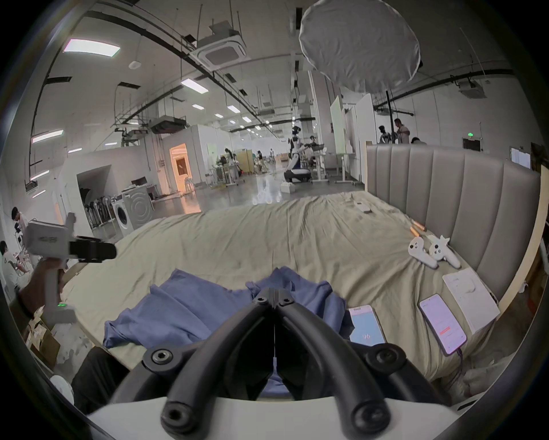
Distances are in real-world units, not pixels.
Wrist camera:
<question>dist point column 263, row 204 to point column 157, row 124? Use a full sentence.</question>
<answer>The straight-line distance between point column 263, row 204 and point column 157, row 124 is 7.14 meters.</answer>
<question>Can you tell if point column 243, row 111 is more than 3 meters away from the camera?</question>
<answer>Yep</answer>
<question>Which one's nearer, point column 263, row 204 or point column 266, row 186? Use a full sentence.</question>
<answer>Comparing point column 263, row 204 with point column 266, row 186, the nearer to the camera is point column 263, row 204.</answer>
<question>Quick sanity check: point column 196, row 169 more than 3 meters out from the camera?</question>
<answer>Yep</answer>
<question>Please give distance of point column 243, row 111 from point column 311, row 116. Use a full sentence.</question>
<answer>Point column 311, row 116 lies at a distance from point column 243, row 111 of about 3.20 meters.</answer>
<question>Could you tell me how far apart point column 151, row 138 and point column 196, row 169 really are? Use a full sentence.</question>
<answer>The estimated distance from point column 196, row 169 to point column 151, row 138 is 2.89 meters.</answer>
